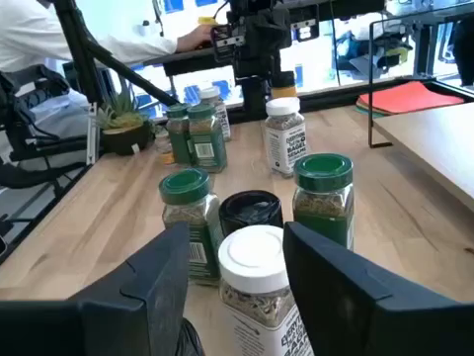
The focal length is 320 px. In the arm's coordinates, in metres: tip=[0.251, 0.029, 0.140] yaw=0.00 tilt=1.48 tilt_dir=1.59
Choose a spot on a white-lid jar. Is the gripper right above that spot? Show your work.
White-lid jar: pixel (260, 282)
Going straight down, the gripper lands: below the image
Gap right in the image ≈ 0.006 m
Gap up in the image ≈ 0.033 m
Image right, in the arm's axes = (cos(yaw), sin(yaw)) = (cos(0.00), sin(0.00)) = (1.000, 0.000)
Image up, in the arm's axes = (-sin(yaw), cos(yaw)) = (0.000, 1.000)
Move = gap right * image right + gap up * image up = 0.006 * (1.000, 0.000) + 0.033 * (0.000, 1.000) = (0.006, 0.033) m
New position = tip + move = (0.251, 0.029) + (0.006, 0.033) = (0.257, 0.062) m
Length of the move = sqrt(0.006^2 + 0.033^2) = 0.034 m
Lined up (within 0.02 m)? 0.034 >= 0.02, so no
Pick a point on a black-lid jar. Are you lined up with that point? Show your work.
Black-lid jar: pixel (250, 212)
Going straight down, the gripper lands: below the image
Gap right in the image ≈ 0.008 m
Gap up in the image ≈ 0.100 m
Image right, in the arm's axes = (cos(yaw), sin(yaw)) = (cos(0.00), sin(0.00)) = (1.000, 0.000)
Image up, in the arm's axes = (-sin(yaw), cos(yaw)) = (0.000, 1.000)
Move = gap right * image right + gap up * image up = 0.008 * (1.000, 0.000) + 0.100 * (0.000, 1.000) = (0.008, 0.100) m
New position = tip + move = (0.251, 0.029) + (0.008, 0.100) = (0.259, 0.129) m
Length of the move = sqrt(0.008^2 + 0.100^2) = 0.100 m
Lined up (within 0.02 m)? 0.100 >= 0.02, so no
